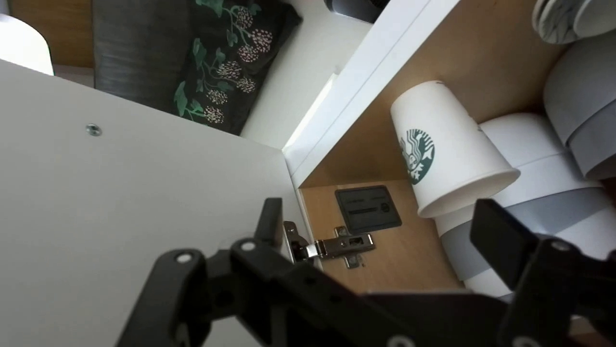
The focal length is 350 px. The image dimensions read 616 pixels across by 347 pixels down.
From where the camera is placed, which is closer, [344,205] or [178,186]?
[178,186]

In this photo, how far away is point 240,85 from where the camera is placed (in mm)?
1238

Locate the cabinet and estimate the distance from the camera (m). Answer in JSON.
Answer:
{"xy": [365, 162], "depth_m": 0.396}

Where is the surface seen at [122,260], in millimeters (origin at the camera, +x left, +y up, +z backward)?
(112, -51, -210)

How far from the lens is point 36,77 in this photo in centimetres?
22.4

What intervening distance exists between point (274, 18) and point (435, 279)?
919mm

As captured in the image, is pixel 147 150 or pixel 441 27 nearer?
pixel 441 27

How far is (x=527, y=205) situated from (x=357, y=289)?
0.181 meters

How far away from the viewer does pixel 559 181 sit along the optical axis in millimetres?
333

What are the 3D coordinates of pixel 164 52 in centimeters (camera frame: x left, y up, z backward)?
(54.8, 45.6, -132.1)

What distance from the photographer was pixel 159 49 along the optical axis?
4.273ft

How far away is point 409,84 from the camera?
0.285 m

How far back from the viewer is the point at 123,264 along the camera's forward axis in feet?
0.686

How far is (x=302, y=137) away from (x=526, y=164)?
0.226m

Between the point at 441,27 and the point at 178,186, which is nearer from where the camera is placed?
the point at 441,27

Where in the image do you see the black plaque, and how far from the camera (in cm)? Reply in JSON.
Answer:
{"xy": [368, 209], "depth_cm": 42.9}

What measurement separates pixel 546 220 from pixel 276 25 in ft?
3.121

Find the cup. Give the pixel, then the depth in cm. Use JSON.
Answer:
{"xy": [456, 150], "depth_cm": 25.5}

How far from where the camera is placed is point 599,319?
113 mm

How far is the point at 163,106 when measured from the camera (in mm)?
1565
